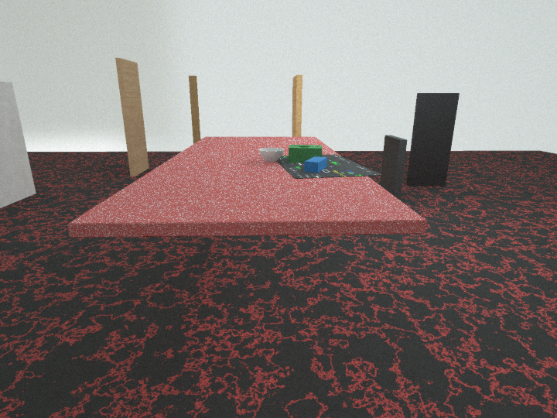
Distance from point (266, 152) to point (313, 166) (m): 0.22 metres
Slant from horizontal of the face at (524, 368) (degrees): 0 degrees
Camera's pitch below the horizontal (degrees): 18 degrees
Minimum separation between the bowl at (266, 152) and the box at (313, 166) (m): 0.13 metres
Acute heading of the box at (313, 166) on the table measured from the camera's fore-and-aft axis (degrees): 23 degrees
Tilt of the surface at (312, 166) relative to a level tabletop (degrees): 90 degrees
